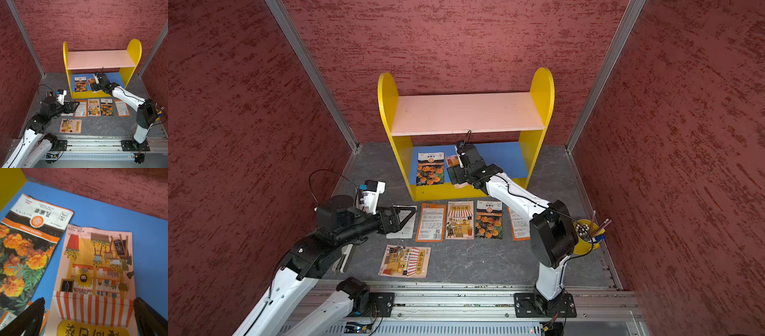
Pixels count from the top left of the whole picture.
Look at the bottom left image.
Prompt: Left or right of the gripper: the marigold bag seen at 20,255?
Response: Left, no doubt.

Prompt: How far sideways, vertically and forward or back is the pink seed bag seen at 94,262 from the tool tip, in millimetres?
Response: Roughly 10 millimetres to the right, 6 millimetres up and 60 millimetres forward.

